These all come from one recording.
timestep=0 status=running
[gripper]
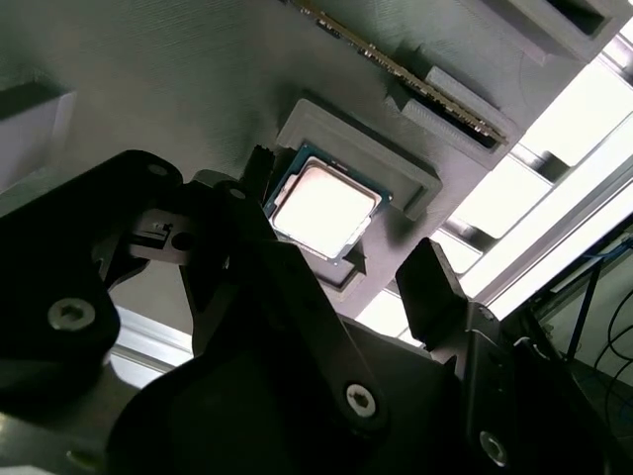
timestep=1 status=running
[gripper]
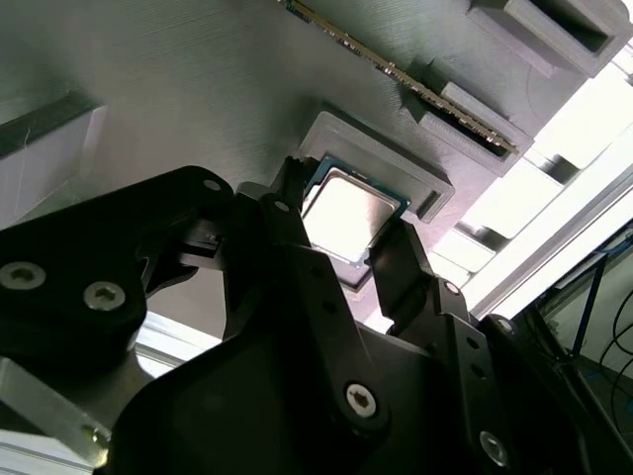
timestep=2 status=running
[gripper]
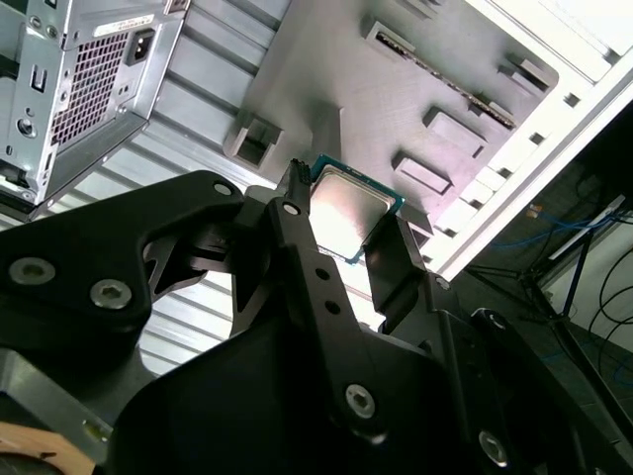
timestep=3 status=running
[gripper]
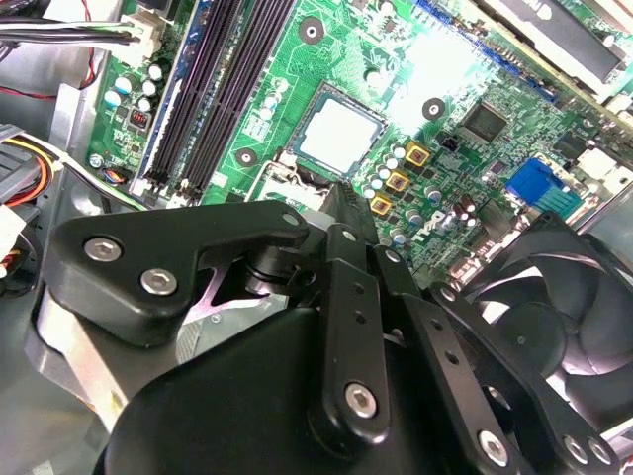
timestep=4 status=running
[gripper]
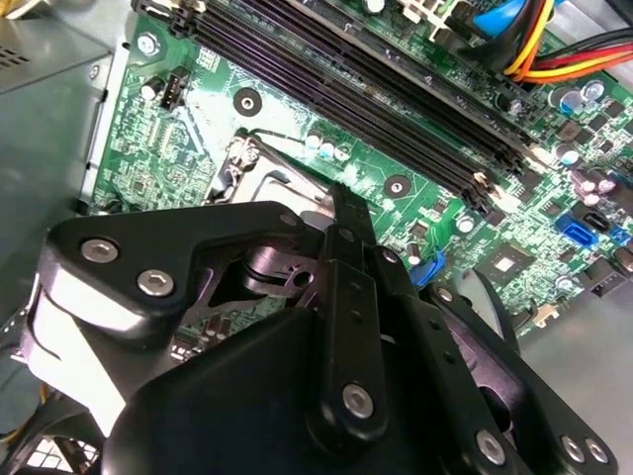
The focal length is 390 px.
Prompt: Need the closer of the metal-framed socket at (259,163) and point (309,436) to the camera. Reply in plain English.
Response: I'd say point (309,436).

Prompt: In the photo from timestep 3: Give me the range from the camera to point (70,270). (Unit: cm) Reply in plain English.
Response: It's roughly 6.7 cm from the lens.

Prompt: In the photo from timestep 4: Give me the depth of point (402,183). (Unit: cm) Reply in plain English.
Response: About 17.9 cm.

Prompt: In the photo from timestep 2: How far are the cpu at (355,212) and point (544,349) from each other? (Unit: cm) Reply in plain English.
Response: 193.5 cm or so.

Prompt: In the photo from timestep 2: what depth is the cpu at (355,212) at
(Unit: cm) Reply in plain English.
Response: About 15.4 cm.

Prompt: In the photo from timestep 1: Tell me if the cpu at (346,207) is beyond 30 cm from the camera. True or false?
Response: false

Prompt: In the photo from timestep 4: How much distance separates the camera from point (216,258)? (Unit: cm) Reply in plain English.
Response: I'd estimate 9.6 cm.

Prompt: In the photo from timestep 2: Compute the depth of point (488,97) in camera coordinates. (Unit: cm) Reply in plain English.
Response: I'd estimate 32.8 cm.

